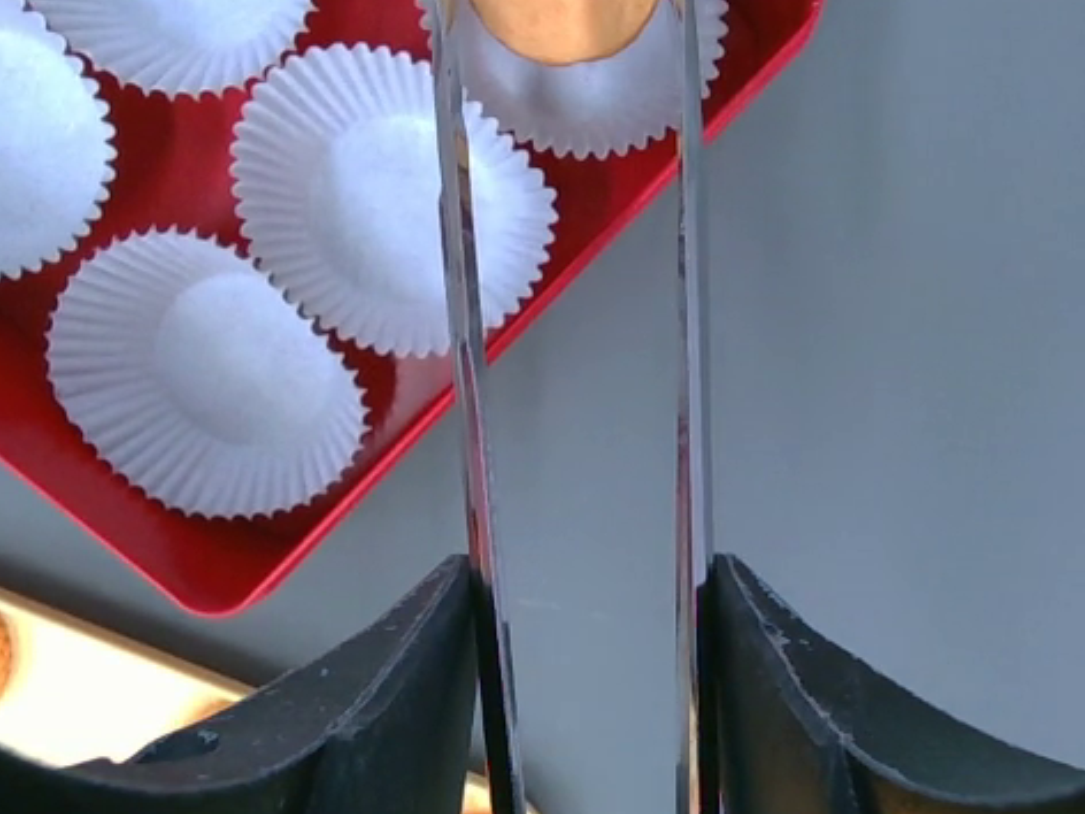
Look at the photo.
* **the paper cup at (194, 380) span across:** 7.7 cm
* **camera range to the paper cup at (194, 380):** 23.8 cm
